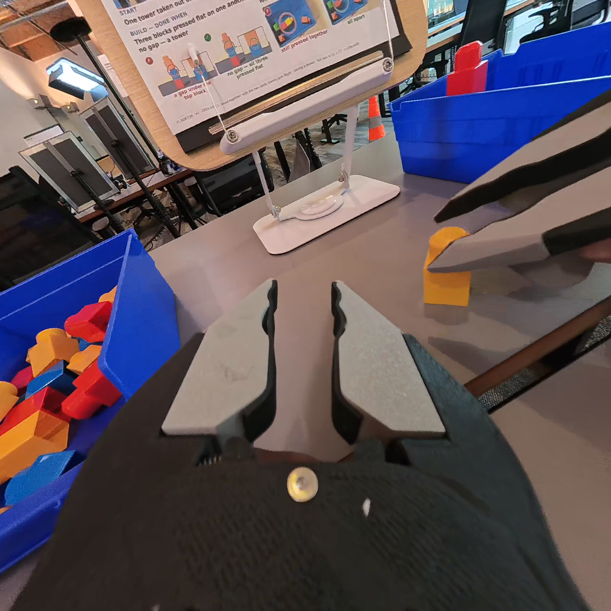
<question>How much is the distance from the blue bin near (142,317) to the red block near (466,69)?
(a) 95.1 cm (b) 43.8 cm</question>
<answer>b</answer>
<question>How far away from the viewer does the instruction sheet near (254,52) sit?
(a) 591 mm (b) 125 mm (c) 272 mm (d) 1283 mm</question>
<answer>c</answer>
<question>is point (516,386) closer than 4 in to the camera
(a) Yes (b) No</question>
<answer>b</answer>
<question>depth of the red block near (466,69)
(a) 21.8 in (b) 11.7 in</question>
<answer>b</answer>
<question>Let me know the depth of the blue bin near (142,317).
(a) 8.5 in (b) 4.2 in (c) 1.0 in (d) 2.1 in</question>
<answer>a</answer>
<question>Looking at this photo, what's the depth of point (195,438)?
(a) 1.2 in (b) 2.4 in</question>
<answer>b</answer>
